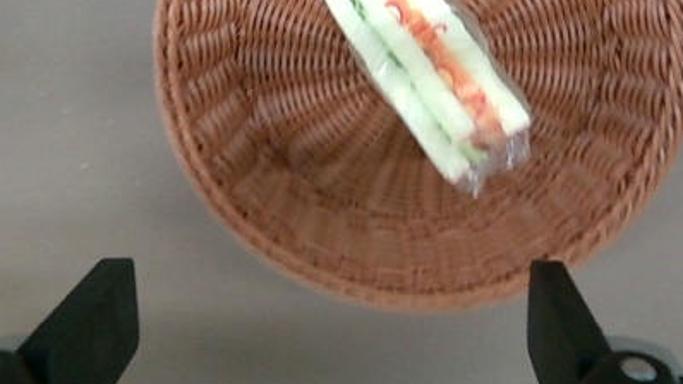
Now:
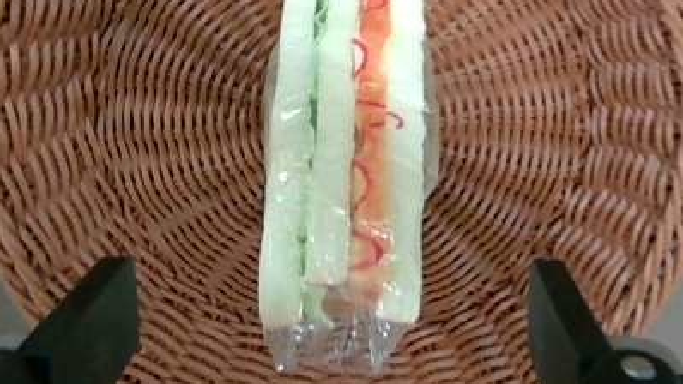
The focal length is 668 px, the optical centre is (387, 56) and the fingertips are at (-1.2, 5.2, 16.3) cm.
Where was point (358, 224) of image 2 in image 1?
[460, 96]
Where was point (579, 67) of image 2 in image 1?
out of view
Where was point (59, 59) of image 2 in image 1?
[218, 84]
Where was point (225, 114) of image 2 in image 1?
[338, 85]
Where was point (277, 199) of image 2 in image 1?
[409, 116]
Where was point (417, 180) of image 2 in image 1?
[475, 49]
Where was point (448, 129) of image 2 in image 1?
[495, 33]
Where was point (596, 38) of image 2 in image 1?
out of view
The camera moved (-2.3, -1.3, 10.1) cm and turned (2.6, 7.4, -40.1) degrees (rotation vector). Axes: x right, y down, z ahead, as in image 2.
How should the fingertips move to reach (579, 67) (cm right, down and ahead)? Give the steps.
Same point in image 1: out of view, so can't triangulate
Depth by eye ≈ 29.5 cm
Right of the camera = (x - centre x) × depth / focal length = (579 - 387) × 29.5 / 668 = 8.5 cm
Down from the camera = (y - centre y) × depth / focal length = (67 - 56) × 29.5 / 668 = 0.5 cm
Offset = (right, down, depth) - fingertips = (8.5, 0.5, 29.5) - (-1.2, 5.2, 16.3) = (9.7, -4.7, 13.2) cm
Between the fingers? no
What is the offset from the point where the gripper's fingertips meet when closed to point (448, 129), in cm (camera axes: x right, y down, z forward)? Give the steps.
Same point in image 1: (495, 33)
Lens distortion: small
Corrected for the turn = (495, 33) rotated by (-2.6, -7.4, 40.1) degrees = (394, 106)
Disparity in x = 394 - 448 = -54 px
Pixels from centre = 394 - 387 = 7 px
Depth = (focal length × move right - pixels from centre × move ahead) / disparity = (668 × (-2.3) - 7 × 10.1) / (-54) = (-1536.4 - 70.7) / (-54) = -1607.1 / (-54) = 29.8 cm
Right of the camera = (x - centre x) × depth / focal length = (448 - 387) × 29.8 / 668 = 2.7 cm
Down from the camera = (y - centre y) × depth / focal length = (129 - 56) × 29.8 / 668 = 3.3 cm
Offset = (right, down, depth) - fingertips = (2.7, 3.3, 29.8) - (-1.2, 5.2, 16.3) = (3.9, -1.9, 13.5) cm
Between the fingers? no
